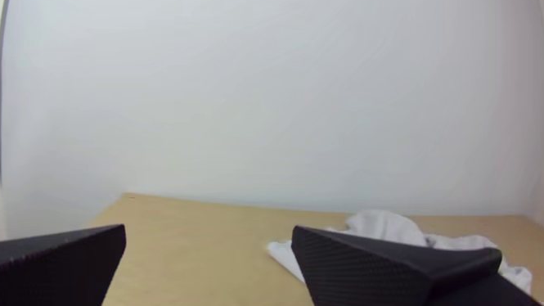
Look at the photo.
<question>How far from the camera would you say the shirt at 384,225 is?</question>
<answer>413 mm.</answer>
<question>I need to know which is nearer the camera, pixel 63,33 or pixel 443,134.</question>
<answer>Pixel 63,33.</answer>
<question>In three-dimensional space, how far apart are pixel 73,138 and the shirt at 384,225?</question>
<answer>635 mm.</answer>
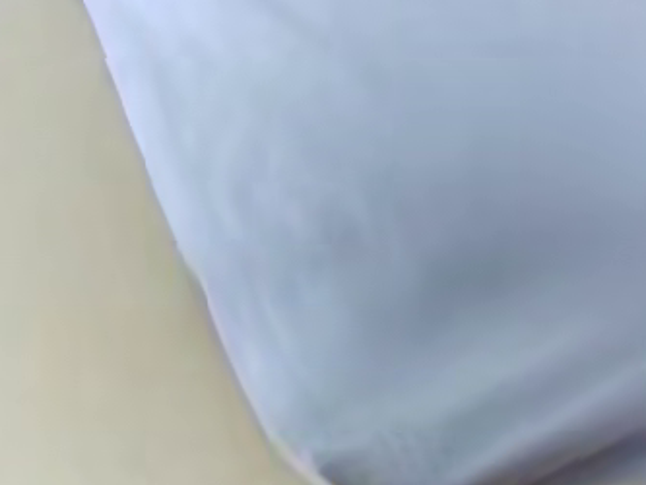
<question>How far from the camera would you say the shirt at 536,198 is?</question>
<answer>296 mm.</answer>
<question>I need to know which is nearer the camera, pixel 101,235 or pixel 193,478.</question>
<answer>Pixel 193,478.</answer>
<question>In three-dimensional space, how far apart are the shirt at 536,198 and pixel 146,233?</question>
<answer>173 mm.</answer>
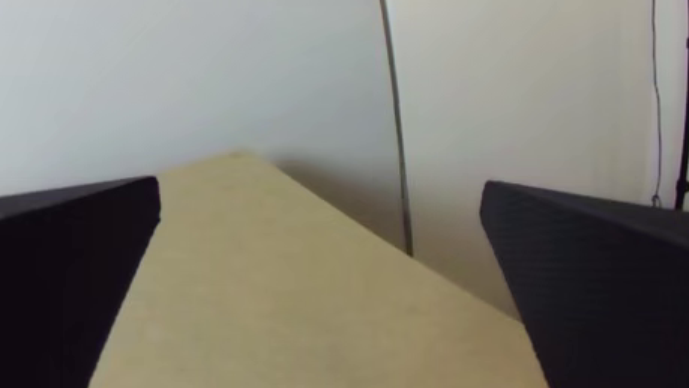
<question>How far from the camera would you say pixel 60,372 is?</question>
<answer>70 mm.</answer>
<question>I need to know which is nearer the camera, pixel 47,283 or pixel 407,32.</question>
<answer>Pixel 47,283.</answer>
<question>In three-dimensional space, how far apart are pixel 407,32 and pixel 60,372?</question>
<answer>729 mm.</answer>
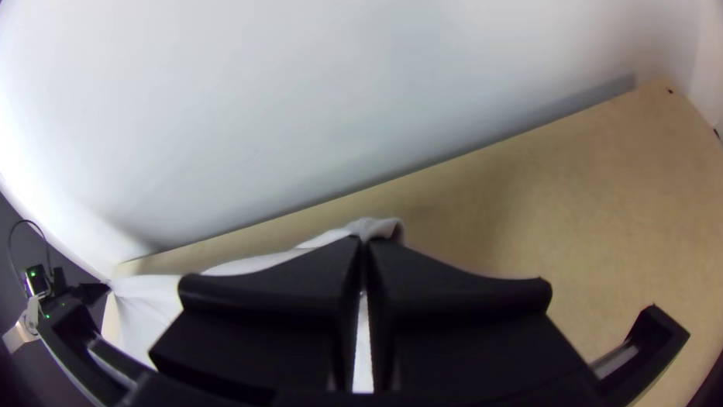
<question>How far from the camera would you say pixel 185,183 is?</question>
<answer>262 mm.</answer>
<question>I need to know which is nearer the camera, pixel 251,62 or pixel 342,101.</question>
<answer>Pixel 251,62.</answer>
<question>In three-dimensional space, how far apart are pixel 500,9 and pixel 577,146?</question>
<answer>117 mm.</answer>
